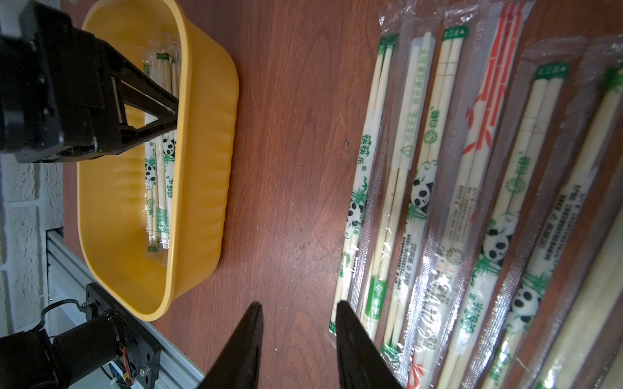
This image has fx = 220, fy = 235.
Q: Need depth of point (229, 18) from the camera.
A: approx. 19.3 centimeters
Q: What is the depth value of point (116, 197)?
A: approx. 25.5 centimeters
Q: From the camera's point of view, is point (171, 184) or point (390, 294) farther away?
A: point (171, 184)
